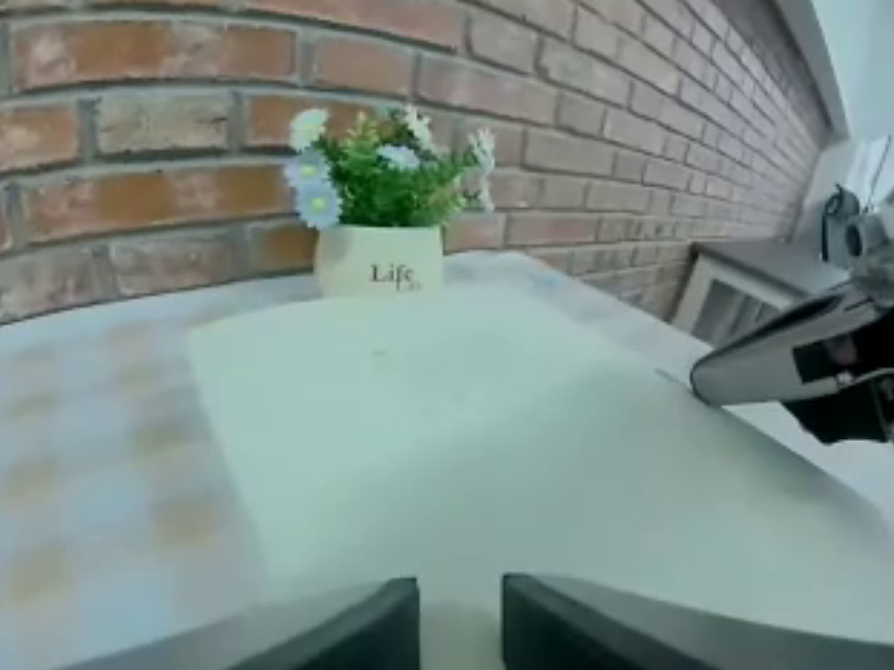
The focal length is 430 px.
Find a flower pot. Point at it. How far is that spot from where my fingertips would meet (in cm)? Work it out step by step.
Where the fingertips would meet: pixel (479, 574), depth: about 11.0 cm
Flower pot: pixel (360, 263), depth: about 36.3 cm
Ahead = object depth - fingertip depth = 36.3 - 11.0 = 25.3 cm
Right of the fingertips: about -8.4 cm
Down from the fingertips: about -14.9 cm
Total distance = sqrt(ahead^2 + right^2 + down^2) = sqrt(25.3^2 + (-8.4)^2 + (-14.9)^2) = 30.5 cm
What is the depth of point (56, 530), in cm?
15.6
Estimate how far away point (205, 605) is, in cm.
14.8
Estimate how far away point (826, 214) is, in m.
1.738
